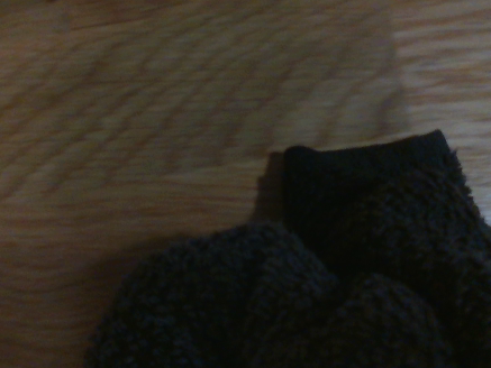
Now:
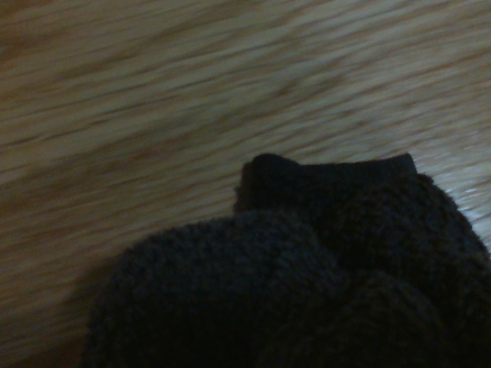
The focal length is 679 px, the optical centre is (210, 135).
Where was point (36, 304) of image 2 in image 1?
out of view
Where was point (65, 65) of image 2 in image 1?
out of view
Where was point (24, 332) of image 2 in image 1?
out of view
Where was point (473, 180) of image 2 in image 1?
out of view
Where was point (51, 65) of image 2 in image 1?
out of view
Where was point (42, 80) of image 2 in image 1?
out of view
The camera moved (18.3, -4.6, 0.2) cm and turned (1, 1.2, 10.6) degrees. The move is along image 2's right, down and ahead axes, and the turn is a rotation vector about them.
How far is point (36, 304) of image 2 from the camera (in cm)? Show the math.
In image 1: out of view, so can't triangulate
Depth ≈ 20.2 cm
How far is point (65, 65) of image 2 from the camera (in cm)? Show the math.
In image 1: out of view, so can't triangulate
Depth ≈ 21.8 cm
